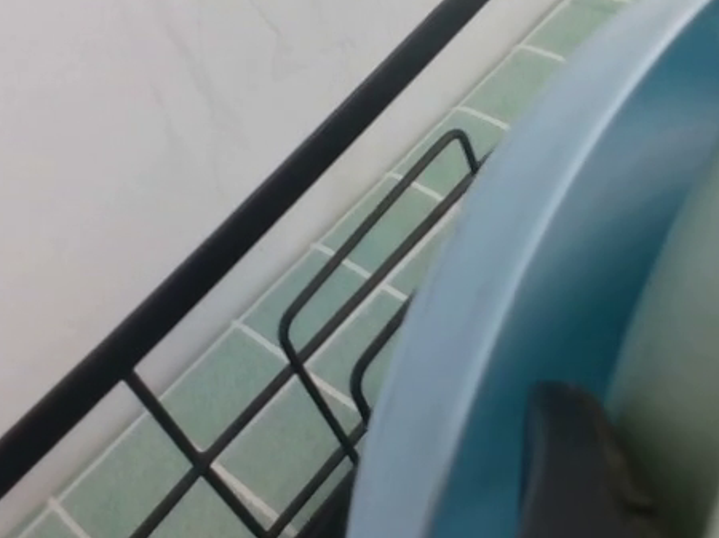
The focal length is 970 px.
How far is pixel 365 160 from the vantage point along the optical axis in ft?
1.667

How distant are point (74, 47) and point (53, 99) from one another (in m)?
0.021

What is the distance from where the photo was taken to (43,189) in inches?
15.13

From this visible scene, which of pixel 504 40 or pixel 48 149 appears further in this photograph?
pixel 504 40

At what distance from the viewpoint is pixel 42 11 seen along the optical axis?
1.166ft

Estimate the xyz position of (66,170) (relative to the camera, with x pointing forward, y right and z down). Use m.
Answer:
(0.387, -0.115, -0.039)

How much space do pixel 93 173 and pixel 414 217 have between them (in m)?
0.160

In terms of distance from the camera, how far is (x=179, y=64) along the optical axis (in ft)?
1.318

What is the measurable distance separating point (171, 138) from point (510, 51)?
0.711ft

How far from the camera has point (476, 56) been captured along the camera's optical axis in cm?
52.8

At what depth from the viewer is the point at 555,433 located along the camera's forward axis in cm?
9.8

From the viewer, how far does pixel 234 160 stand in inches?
17.32

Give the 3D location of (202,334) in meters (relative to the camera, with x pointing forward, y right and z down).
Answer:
(0.485, -0.078, 0.032)

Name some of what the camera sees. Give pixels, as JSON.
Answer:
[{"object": "blue plate", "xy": [579, 256]}]

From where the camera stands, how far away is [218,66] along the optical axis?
0.415m

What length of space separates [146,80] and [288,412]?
6.11 inches
